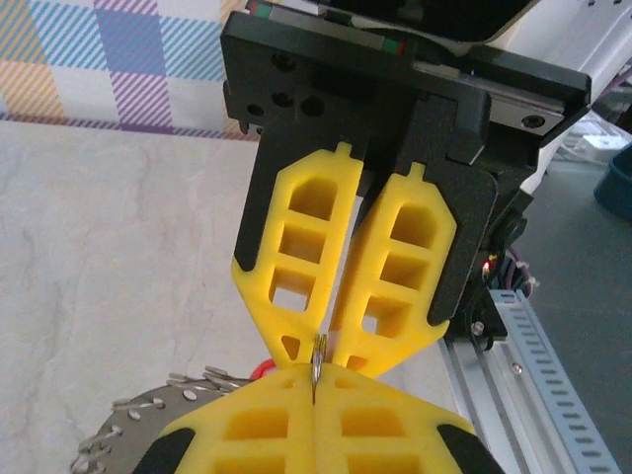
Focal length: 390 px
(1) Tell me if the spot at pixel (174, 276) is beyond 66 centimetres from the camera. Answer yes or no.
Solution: No
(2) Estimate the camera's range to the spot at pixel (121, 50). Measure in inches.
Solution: 23.0 inches
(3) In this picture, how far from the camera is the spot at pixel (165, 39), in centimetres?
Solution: 57.5 centimetres
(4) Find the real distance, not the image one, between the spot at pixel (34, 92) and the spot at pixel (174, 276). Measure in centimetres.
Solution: 45.4 centimetres
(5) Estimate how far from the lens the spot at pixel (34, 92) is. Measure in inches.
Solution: 24.5 inches
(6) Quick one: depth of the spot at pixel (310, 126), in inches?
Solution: 3.7 inches
